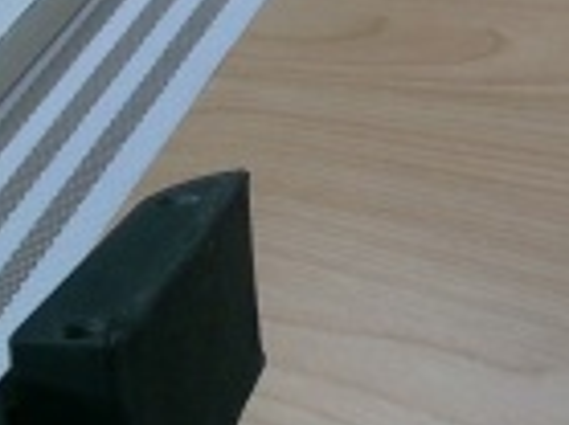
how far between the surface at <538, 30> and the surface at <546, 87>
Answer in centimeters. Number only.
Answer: 2.3
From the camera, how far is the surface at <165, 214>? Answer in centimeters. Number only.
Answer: 9.1
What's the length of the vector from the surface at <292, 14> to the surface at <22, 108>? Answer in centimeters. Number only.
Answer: 9.7
